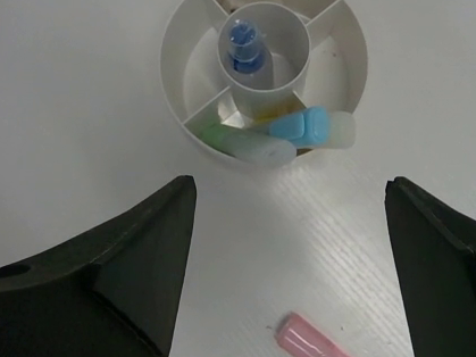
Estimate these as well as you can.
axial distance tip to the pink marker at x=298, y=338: 0.022 metres
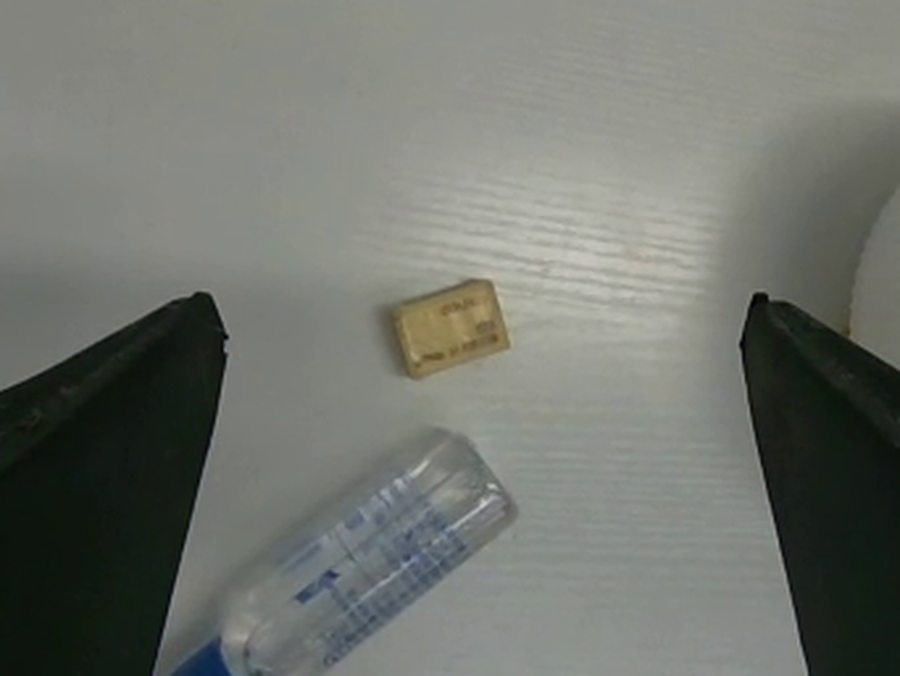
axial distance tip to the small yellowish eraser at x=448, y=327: 0.090 metres
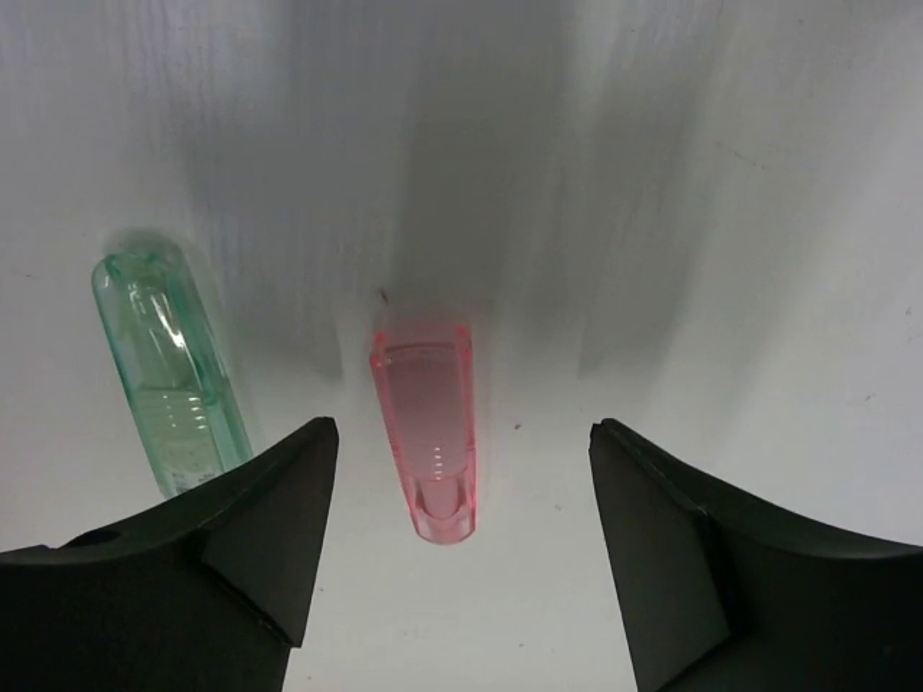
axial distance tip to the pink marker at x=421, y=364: 0.016 metres
